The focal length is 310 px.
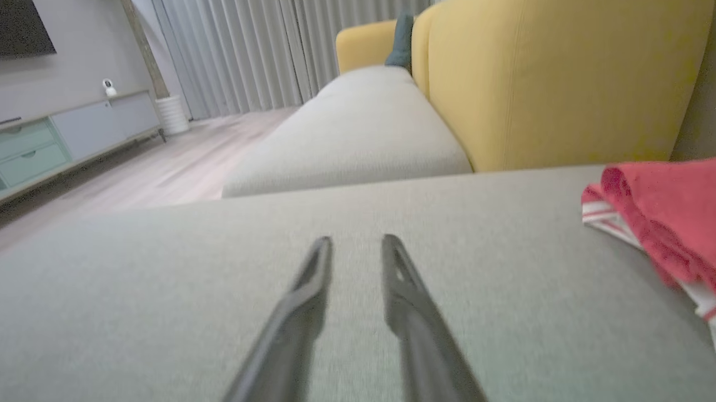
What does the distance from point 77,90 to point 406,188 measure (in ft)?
10.618

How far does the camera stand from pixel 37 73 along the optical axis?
2156 mm

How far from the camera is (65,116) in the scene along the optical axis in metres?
1.996

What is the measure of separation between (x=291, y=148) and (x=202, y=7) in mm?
3672

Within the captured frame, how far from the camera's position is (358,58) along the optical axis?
107.04 inches

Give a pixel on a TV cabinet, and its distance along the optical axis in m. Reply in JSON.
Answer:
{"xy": [46, 140], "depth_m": 1.873}

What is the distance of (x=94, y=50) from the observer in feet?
8.599

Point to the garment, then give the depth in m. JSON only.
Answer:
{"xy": [678, 221], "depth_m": 0.196}

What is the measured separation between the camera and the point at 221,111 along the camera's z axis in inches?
154.65

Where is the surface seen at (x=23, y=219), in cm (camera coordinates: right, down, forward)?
(-196.2, 10.3, 169.3)

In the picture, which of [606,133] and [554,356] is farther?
[606,133]

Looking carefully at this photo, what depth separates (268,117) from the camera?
337.1 centimetres

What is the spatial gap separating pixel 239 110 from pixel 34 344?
405.3cm

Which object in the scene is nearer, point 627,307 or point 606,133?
point 627,307

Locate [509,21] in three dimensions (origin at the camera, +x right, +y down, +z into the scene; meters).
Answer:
(0.232, -0.275, 0.484)

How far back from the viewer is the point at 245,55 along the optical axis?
362.0cm

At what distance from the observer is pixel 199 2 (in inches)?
133.60

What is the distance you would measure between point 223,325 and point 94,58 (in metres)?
3.481

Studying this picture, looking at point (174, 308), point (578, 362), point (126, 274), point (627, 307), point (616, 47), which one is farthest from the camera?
point (616, 47)
